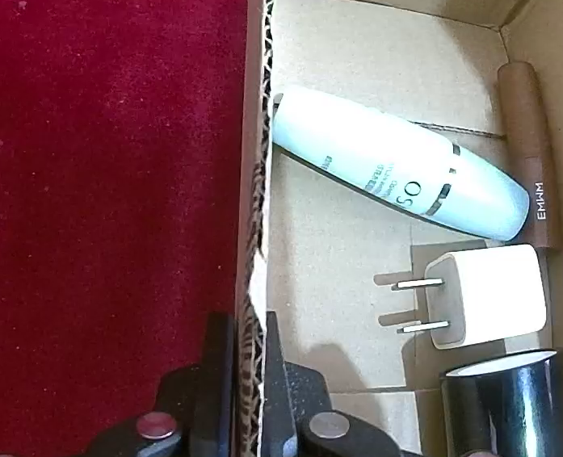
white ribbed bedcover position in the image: White ribbed bedcover not visible
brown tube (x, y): (529, 150)
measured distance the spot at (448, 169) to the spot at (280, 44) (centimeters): 7
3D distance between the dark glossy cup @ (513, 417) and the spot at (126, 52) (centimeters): 17
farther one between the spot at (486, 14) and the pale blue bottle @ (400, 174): spot at (486, 14)
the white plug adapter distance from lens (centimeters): 13
